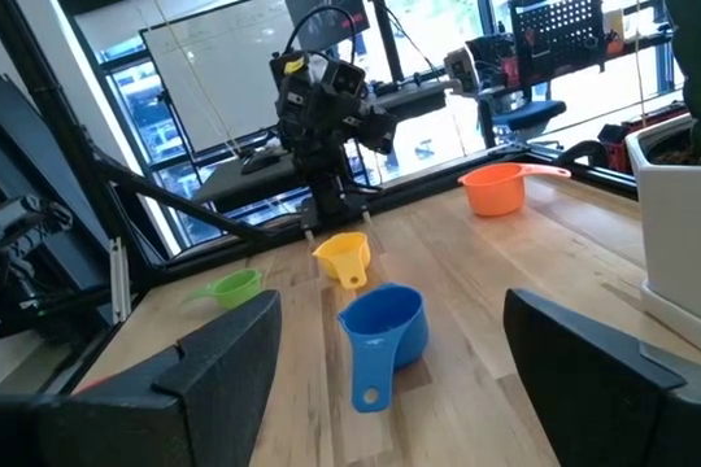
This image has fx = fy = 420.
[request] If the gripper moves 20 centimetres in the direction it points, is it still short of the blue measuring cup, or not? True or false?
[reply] true
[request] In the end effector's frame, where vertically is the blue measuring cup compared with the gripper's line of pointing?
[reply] down by 16.6 centimetres
